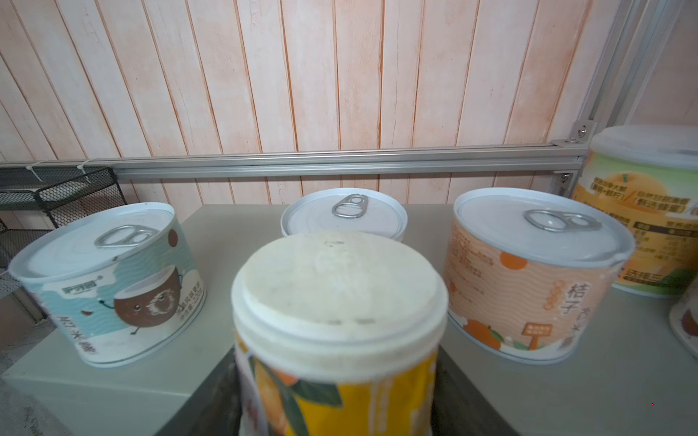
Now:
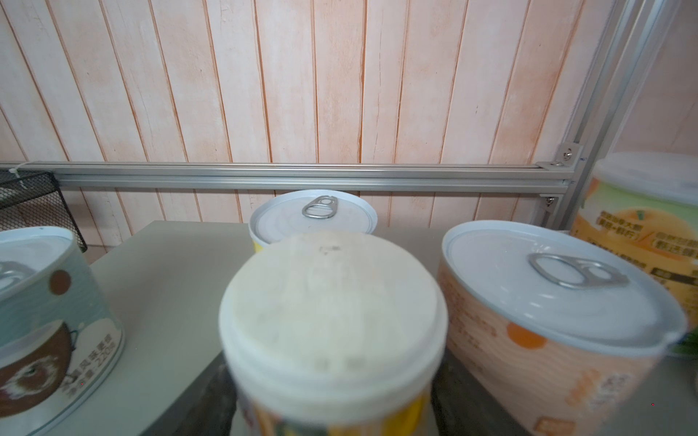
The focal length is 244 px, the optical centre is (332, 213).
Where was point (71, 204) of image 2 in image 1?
[125, 195]
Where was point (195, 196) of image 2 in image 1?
[230, 185]
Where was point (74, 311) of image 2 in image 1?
[180, 260]
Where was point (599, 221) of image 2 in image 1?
[592, 186]
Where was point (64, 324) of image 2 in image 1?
[176, 268]
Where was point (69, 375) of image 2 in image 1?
[180, 305]
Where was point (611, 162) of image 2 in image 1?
[605, 135]
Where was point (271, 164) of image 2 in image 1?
[297, 152]
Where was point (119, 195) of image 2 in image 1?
[164, 186]
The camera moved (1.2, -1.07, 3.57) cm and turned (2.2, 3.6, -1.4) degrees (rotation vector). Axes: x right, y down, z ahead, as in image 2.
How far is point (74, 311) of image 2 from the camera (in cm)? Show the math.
Match in image 1: (180, 260)
Lens distortion: small
Corrected for the turn = (180, 260) rotated by (-2.2, -3.6, 1.4) degrees = (155, 268)
Disparity in x = 155 − 74 = 81 px
Pixels from centre = 155 − 332 = -177 px
Depth = (focal length × move right − pixels from centre × move ahead) ÷ disparity = (244 × 1.2 − (-177) × 3.57) ÷ 81 = (292.8 − (-631.89)) ÷ 81 = 924.69 ÷ 81 = 11.4 cm
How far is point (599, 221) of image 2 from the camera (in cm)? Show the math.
Match in image 1: (592, 186)
Lens distortion: small
Corrected for the turn = (592, 186) rotated by (-2.2, -3.6, 1.4) degrees = (561, 203)
Disparity in x = 561 − 599 = -38 px
Pixels from centre = 561 − 332 = 229 px
Depth = (focal length × move right − pixels from centre × move ahead) ÷ disparity = (244 × 1.2 − 229 × 3.57) ÷ (-38) = (292.8 − 817.53) ÷ (-38) = -524.73 ÷ (-38) = 13.8 cm
